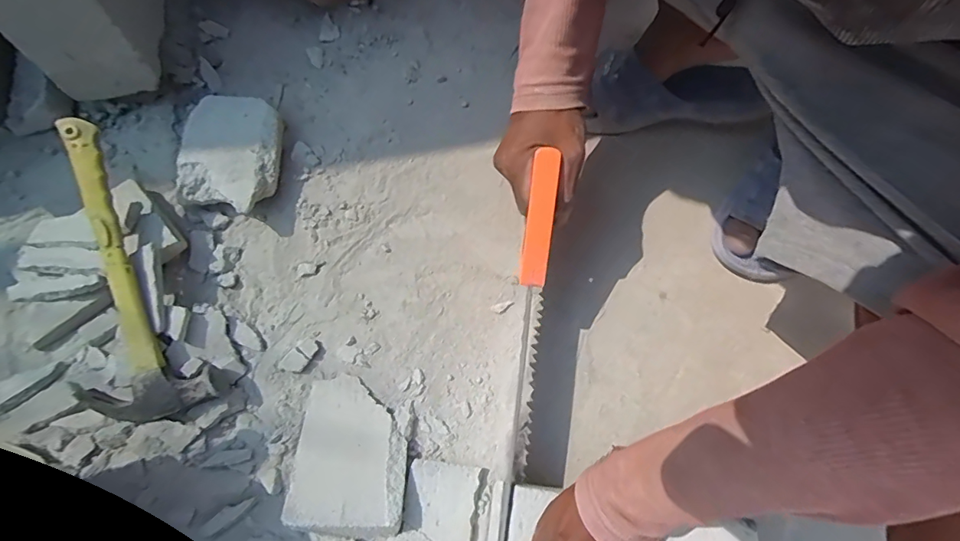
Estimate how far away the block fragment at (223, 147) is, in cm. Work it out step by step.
Edges: (239, 96), (239, 213)
Real size across the line of sight ≈ 13.2 cm
Size in the image = 213 - 96 = 117 px
Focal length ≈ 470 px
Depth = focal length * real size / size in the image = 470 * 13.2 / 117 = 53.0 cm
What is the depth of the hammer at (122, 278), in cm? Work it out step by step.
Edges: (55, 121), (185, 408)
Real size across the line of sight ≈ 29.0 cm
Size in the image = sqrt((185 - 55)^2 + (408 - 121)^2) = 315 px
Depth = focal length * real size / size in the image = 470 * 29.0 / 315 = 43.3 cm
